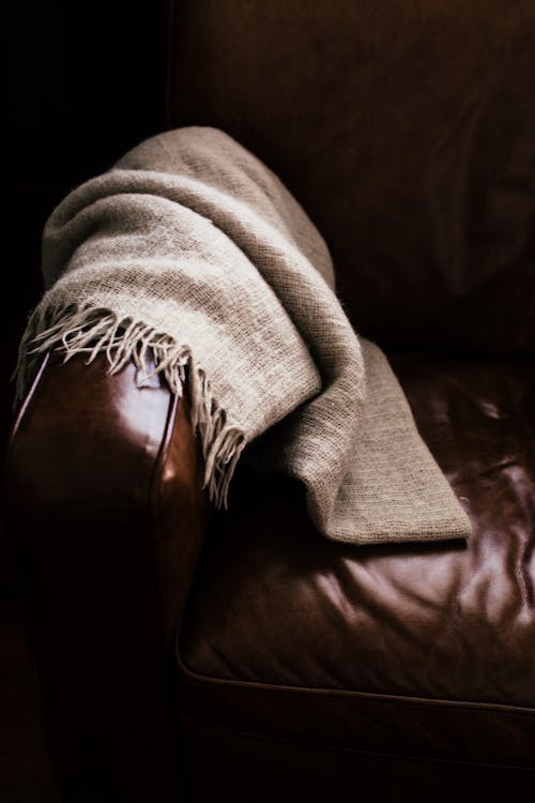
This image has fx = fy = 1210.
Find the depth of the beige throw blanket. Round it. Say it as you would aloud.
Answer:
One hundred fifty centimetres
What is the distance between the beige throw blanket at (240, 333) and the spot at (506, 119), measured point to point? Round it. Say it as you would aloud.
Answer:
Sixty-four centimetres
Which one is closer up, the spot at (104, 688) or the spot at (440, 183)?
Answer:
The spot at (104, 688)
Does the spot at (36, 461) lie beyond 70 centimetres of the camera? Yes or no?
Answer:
Yes
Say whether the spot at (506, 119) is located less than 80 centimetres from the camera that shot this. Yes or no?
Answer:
No
